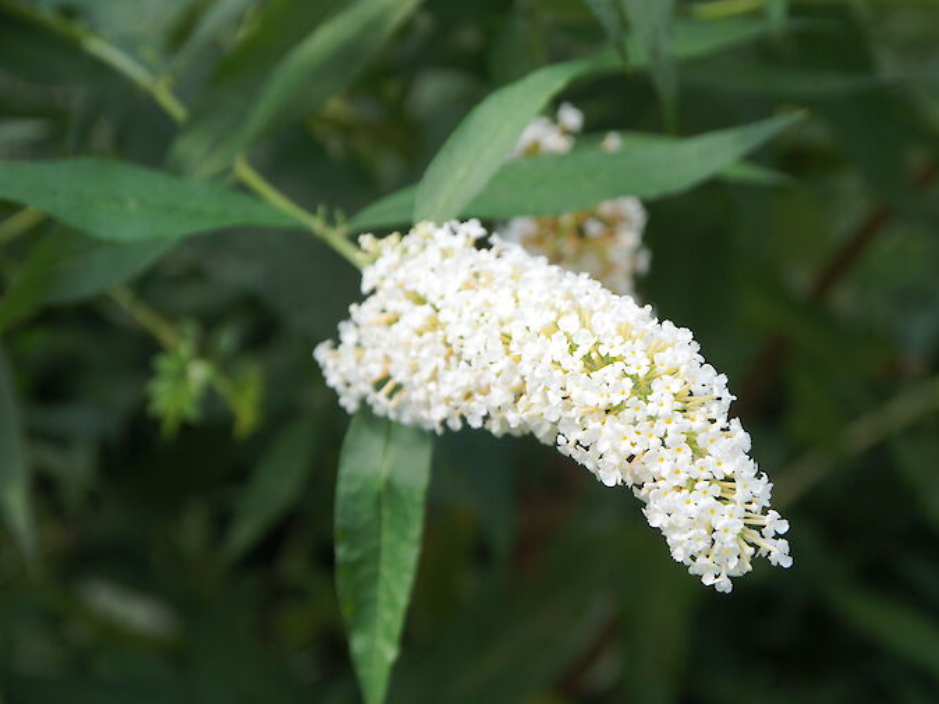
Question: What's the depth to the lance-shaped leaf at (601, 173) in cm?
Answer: 43.2 cm

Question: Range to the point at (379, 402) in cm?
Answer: 41.2 cm

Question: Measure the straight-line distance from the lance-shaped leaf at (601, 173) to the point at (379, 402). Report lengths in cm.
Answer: 8.0 cm

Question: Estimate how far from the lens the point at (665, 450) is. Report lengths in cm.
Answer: 37.9 cm

